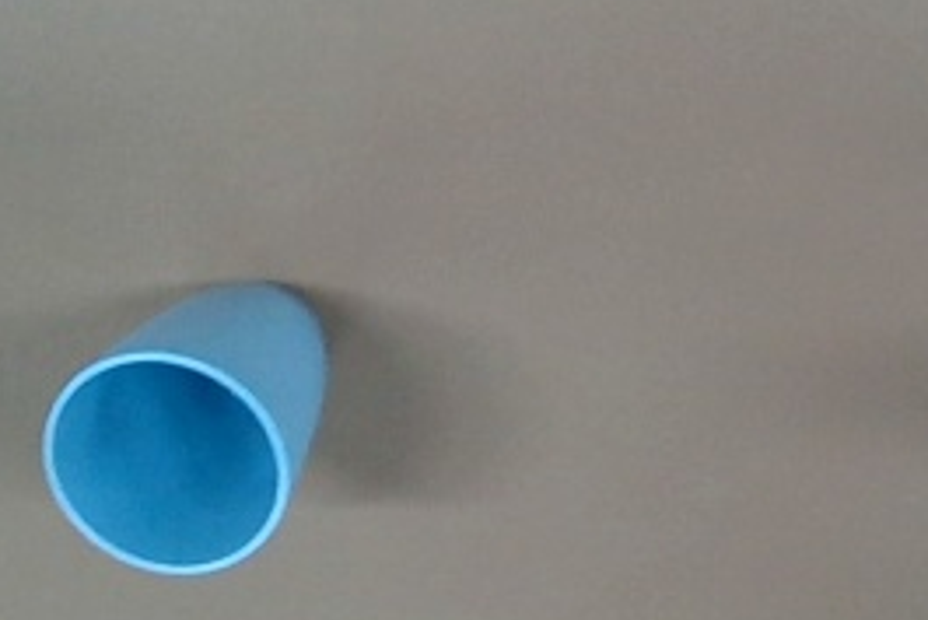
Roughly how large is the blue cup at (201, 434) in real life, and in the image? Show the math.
Actual size ~ 10.6 cm
Edges: (81, 528), (322, 342)
Apparent size = sqrt((322 - 81)**2 + (528 - 342)**2) = 304 px
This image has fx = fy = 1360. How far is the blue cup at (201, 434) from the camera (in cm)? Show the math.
Distance from the camera = focal length * actual size / apparent size = 1360 * 10.6 / 304 = 47.4 cm
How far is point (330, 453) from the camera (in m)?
0.54
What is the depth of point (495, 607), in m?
0.56
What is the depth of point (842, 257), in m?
0.51
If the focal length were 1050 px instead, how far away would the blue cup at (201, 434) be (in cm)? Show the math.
Distance from the camera = focal length * actual size / apparent size = 1050 * 10.6 / 304 = 36.6 cm
